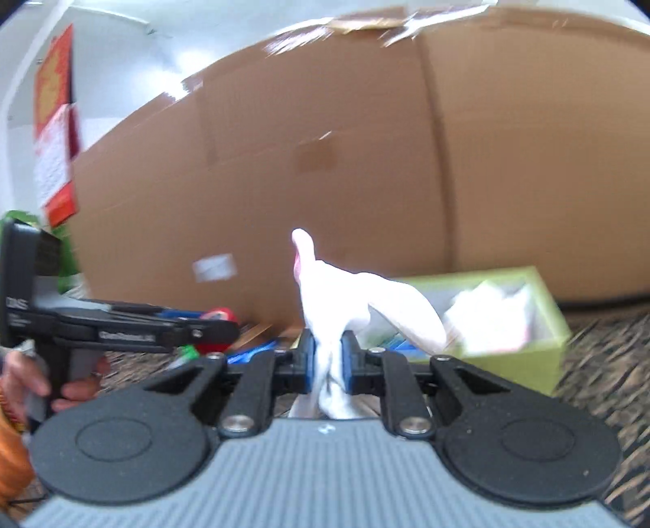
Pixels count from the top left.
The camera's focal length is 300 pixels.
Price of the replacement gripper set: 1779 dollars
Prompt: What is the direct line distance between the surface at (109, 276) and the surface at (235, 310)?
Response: 0.421 meters.

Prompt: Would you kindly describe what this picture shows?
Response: A gripper holds up a piece of soft white material in front of a large cardboard barrier, with an open green box behind it and a hand holding another black device at the left.

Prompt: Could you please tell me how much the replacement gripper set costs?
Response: 1779 dollars

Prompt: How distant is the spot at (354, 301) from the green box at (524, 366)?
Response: 0.192 meters.

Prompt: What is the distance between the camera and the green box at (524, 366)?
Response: 0.216 meters.

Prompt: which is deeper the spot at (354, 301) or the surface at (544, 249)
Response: The surface at (544, 249).

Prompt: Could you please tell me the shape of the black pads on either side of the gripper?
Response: Round, like discs

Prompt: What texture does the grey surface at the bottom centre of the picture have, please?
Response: Ridged, with parallel lines

